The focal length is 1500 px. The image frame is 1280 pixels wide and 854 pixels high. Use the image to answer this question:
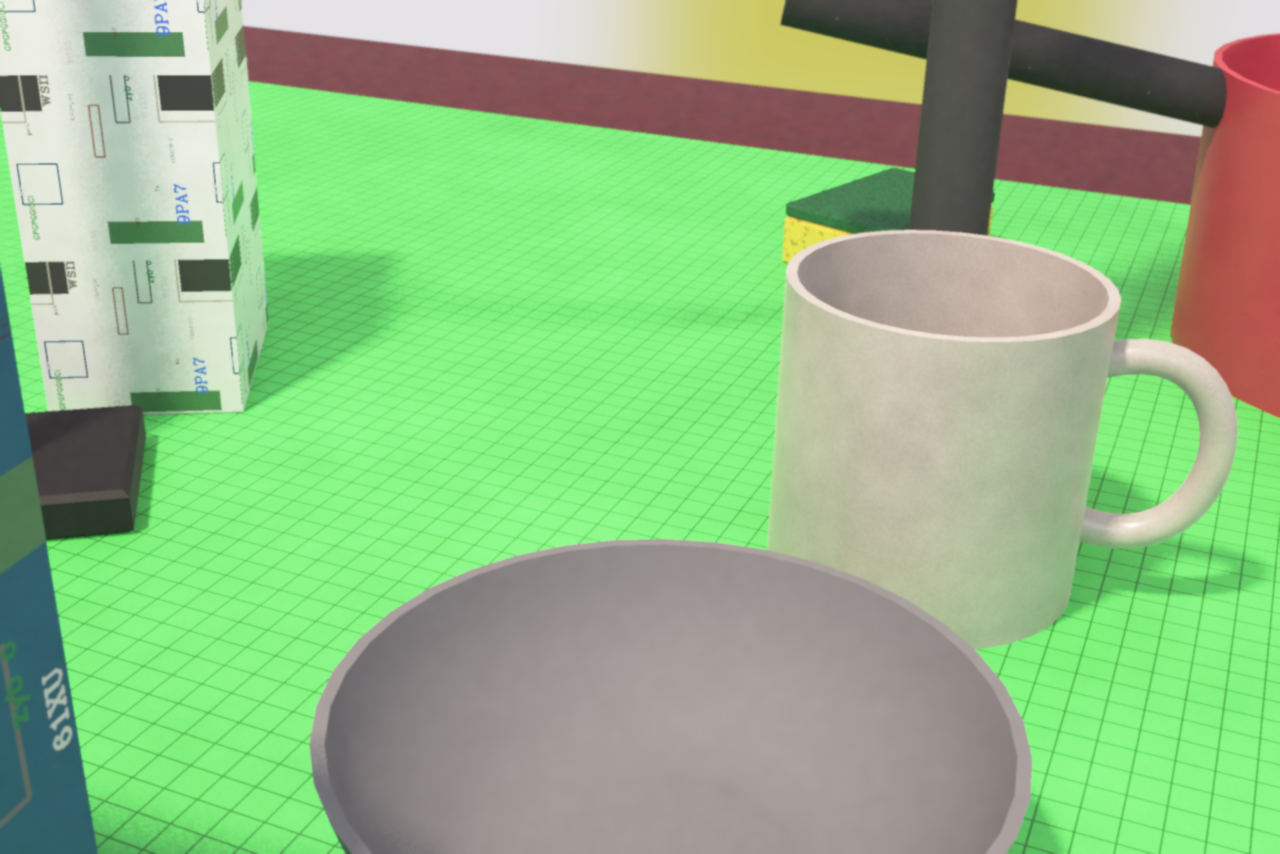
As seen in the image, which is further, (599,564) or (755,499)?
(755,499)

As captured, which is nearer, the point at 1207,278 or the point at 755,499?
the point at 755,499

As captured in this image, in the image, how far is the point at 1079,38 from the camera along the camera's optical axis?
564mm

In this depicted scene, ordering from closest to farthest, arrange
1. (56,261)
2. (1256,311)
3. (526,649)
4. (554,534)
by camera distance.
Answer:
(526,649) < (554,534) < (56,261) < (1256,311)

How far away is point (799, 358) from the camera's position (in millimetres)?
405

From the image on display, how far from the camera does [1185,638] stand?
0.419 m

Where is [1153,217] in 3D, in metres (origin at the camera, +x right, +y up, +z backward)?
(0.269, 0.110, -0.785)

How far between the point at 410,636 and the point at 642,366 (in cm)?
25.9

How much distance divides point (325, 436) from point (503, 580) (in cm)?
18.1

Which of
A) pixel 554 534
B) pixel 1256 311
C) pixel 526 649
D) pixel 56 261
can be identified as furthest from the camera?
pixel 1256 311

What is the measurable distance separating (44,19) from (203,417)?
143mm

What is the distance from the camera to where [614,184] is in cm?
81.6

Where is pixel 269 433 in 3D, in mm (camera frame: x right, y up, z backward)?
(-130, -2, -524)

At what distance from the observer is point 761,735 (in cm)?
36.0

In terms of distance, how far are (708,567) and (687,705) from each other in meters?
0.034

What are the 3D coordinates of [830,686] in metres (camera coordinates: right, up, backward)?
(0.046, -0.062, -0.359)

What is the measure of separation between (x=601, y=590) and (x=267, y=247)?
392 mm

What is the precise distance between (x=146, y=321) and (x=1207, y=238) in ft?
1.303

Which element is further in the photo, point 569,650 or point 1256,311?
point 1256,311

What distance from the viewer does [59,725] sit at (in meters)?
0.231

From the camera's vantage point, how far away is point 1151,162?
4.298 metres

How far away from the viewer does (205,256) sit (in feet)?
1.679

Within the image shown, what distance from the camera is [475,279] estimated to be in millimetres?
672
